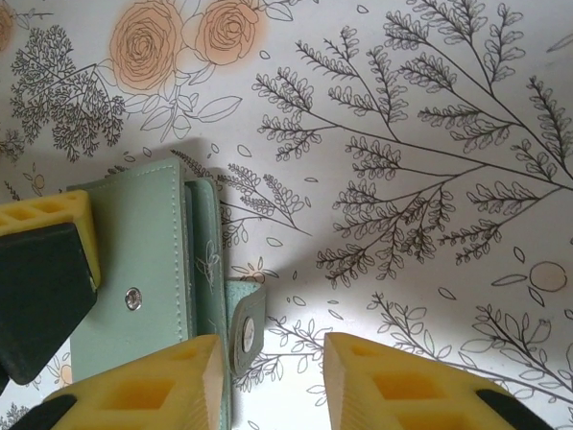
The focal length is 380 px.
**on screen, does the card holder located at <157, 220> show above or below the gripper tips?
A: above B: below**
A

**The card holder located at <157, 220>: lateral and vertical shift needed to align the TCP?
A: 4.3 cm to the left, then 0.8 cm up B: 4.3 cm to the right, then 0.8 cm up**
A

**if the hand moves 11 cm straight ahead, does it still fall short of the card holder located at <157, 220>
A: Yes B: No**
B

